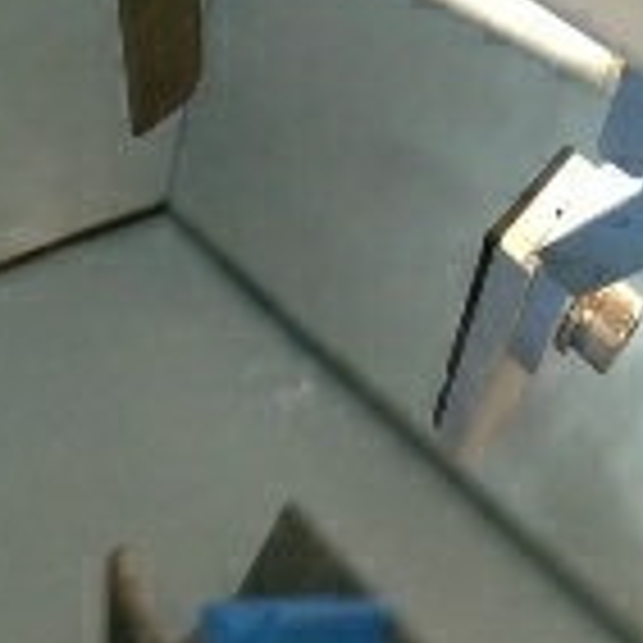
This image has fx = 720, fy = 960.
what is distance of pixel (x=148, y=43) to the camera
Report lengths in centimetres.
Its depth is about 15cm.
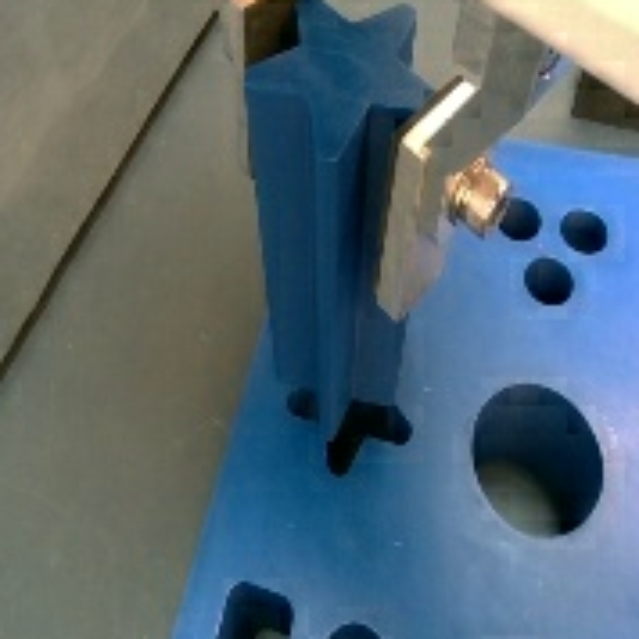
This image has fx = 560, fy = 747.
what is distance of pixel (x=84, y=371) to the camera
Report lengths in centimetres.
Its depth is about 29cm.
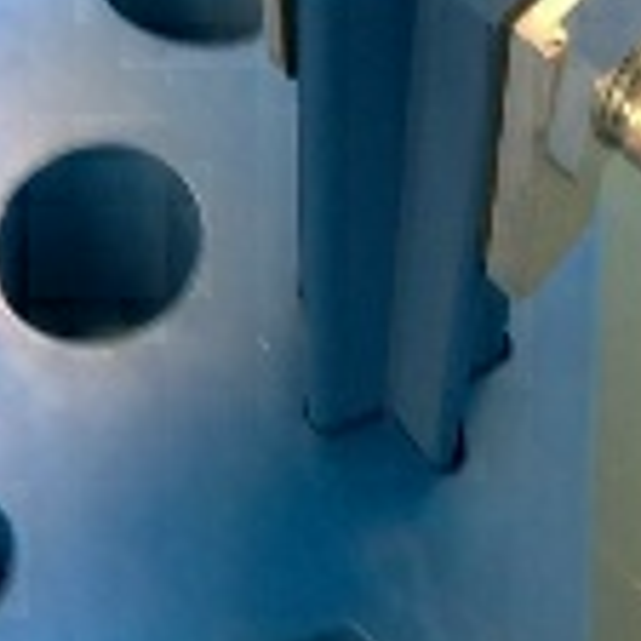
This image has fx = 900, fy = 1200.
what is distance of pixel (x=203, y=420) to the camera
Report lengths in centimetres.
Its depth is about 17cm.
